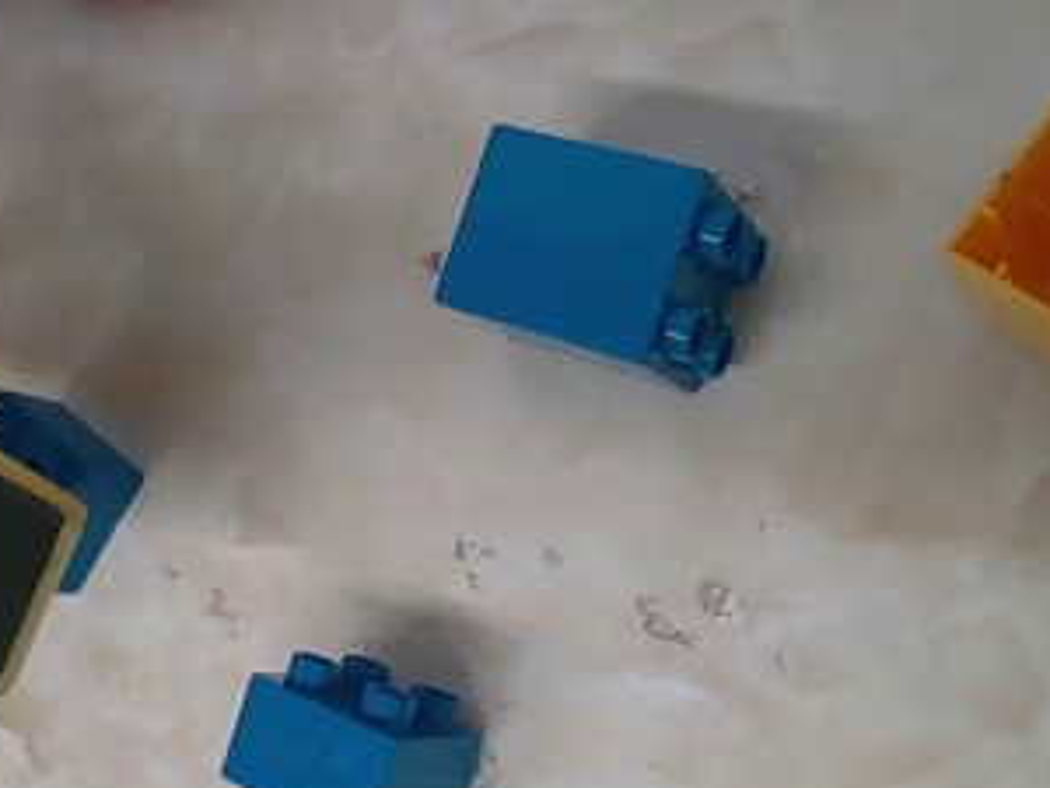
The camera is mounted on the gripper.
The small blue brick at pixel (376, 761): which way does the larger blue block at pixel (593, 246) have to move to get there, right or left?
left

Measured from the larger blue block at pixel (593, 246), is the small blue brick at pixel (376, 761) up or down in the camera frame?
down

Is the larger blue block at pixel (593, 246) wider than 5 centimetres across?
no

